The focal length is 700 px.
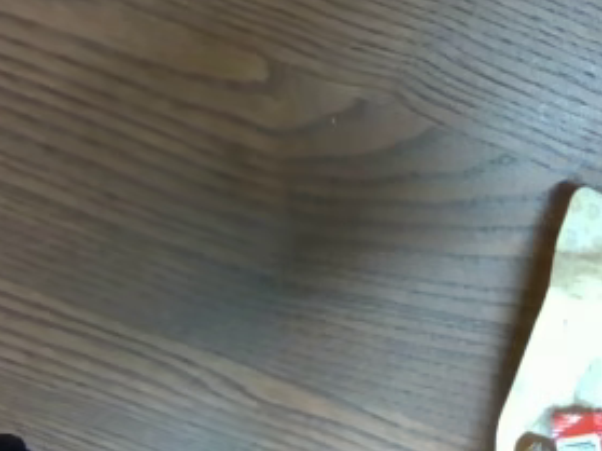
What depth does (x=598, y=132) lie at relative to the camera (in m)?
0.265

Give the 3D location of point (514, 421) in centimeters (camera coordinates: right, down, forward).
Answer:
(8.5, 7.8, 26.9)

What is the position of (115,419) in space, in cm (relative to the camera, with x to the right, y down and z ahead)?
(-7.9, 8.4, 31.7)

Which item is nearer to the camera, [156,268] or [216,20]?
[216,20]

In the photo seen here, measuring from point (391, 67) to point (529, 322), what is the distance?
119mm

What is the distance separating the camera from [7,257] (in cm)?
30.8

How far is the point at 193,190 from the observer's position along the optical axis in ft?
0.958

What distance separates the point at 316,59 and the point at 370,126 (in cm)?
3.3

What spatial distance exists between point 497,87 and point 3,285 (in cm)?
21.9

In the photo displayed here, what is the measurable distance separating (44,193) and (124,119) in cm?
4.6

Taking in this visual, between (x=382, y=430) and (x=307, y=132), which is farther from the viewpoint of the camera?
(x=382, y=430)

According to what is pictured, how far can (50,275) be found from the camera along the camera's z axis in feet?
1.008

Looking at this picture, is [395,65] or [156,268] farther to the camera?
[156,268]

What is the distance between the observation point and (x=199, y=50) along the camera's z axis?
280mm

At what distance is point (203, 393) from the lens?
0.310m

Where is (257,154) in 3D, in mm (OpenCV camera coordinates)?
(-16, -28, 285)

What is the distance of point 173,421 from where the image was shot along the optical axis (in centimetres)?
31.4

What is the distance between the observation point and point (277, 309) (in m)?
0.298

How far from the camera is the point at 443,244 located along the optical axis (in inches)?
11.12

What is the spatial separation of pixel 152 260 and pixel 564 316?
0.547ft

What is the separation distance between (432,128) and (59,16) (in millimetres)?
151
